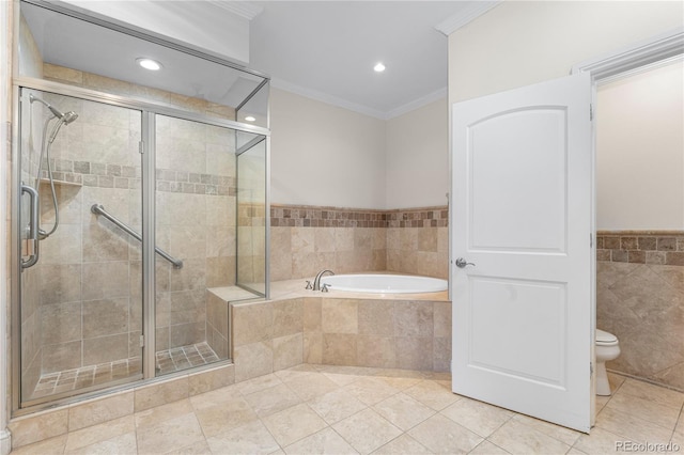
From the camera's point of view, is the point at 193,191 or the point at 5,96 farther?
the point at 193,191

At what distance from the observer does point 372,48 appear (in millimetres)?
2697

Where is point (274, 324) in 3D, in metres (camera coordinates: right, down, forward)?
(-0.52, 0.74, 2.36)

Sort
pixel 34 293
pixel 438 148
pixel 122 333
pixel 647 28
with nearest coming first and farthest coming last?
pixel 647 28
pixel 34 293
pixel 122 333
pixel 438 148

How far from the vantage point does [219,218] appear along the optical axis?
8.56 ft

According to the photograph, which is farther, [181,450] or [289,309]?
[289,309]

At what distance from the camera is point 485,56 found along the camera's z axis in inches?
83.7

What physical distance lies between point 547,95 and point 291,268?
103 inches

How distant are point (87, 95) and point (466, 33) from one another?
8.23 ft

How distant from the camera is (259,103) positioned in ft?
8.14

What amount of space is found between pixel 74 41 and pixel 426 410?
3111 millimetres

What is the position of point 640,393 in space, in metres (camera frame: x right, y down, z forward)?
(1.97, 1.10, 2.04)

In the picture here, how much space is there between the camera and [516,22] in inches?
77.9

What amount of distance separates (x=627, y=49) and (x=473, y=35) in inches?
37.5

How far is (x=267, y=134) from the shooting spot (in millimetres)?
2451

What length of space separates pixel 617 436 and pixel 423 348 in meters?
1.12

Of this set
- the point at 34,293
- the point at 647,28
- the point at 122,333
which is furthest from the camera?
the point at 122,333

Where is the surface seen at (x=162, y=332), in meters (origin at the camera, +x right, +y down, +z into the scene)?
(-1.26, 0.74, 2.18)

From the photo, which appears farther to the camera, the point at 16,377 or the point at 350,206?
the point at 350,206

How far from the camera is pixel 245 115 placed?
2408 mm

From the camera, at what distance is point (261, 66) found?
2998 millimetres

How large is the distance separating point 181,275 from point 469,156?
2.28m

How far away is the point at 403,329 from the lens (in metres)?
2.40
